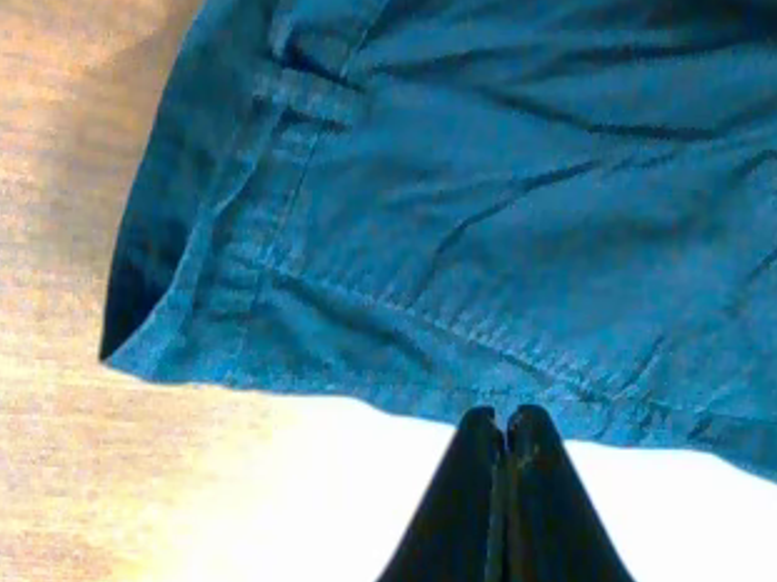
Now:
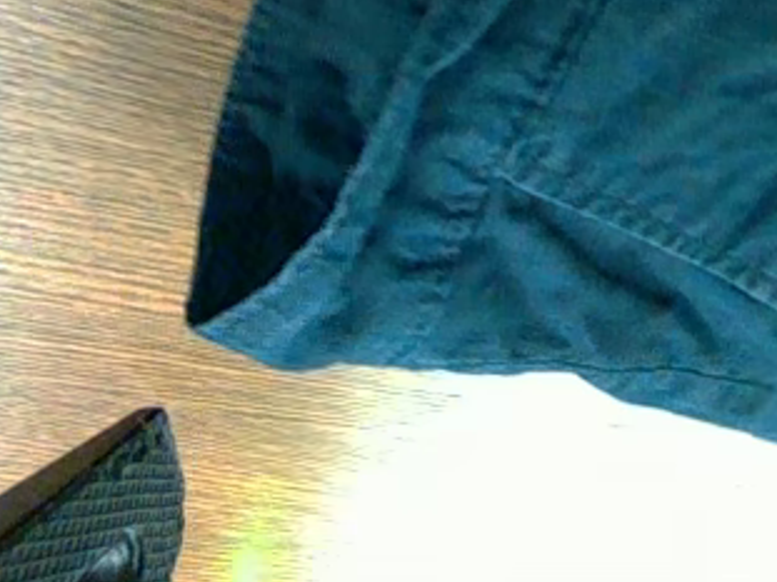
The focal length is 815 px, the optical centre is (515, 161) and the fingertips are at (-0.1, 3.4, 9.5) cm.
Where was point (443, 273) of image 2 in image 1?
[241, 320]
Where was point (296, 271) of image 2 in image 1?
[156, 314]
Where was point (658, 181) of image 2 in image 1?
[360, 260]
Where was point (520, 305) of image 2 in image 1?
[294, 342]
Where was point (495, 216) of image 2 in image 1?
[269, 288]
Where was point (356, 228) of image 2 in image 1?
[186, 290]
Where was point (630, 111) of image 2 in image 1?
[335, 223]
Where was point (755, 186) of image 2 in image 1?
[422, 259]
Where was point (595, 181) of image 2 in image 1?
[325, 263]
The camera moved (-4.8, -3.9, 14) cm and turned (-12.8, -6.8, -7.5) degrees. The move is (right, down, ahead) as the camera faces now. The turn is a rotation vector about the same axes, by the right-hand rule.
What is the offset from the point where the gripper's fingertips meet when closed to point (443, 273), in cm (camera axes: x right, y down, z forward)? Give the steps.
Same point in image 1: (241, 320)
Lens distortion: small
With the camera's turn undone = (241, 320) rotated by (12.8, 6.8, 7.5) degrees = (342, 105)
Parallax in y = 105 - 273 = -168 px
Pixels from centre = 105 - 161 = -56 px
Depth = (focal length * move down - pixels from centre * move ahead) / parallax = (815 * (-3.9) - (-56) * 14) / (-168) = (-3178.5 - (-784)) / (-168) = -2394.5 / (-168) = 14.3 cm
Right of the camera = (x - centre x) * depth / focal length = (443 - 515) * 14.3 / 815 = -1.3 cm
Down from the camera = (y - centre y) * depth / focal length = (273 - 161) * 14.3 / 815 = 2.0 cm
From the fingertips = (right, down, depth) - fingertips = (-1.3, 2.0, 14.3) - (-0.1, 3.4, 9.5) = (-1.2, -1.4, 4.8) cm
Between the fingers? no
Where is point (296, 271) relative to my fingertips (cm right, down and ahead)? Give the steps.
Same point in image 1: (156, 314)
Lens distortion: small
With the camera's turn undone = (156, 314) rotated by (12.8, 6.8, 7.5) degrees = (265, 89)
Parallax in y = 89 - 271 = -182 px
Pixels from centre = 89 - 161 = -72 px
Depth = (focal length * move down - pixels from centre * move ahead) / parallax = (815 * (-3.9) - (-72) * 14) / (-182) = (-3178.5 - (-1008)) / (-182) = -2170.5 / (-182) = 11.9 cm
Right of the camera = (x - centre x) * depth / focal length = (296 - 515) * 11.9 / 815 = -3.2 cm
Down from the camera = (y - centre y) * depth / focal length = (271 - 161) * 11.9 / 815 = 1.6 cm
From the fingertips = (right, down, depth) - fingertips = (-3.2, 1.6, 11.9) - (-0.1, 3.4, 9.5) = (-3.1, -1.8, 2.4) cm
Between the fingers? no
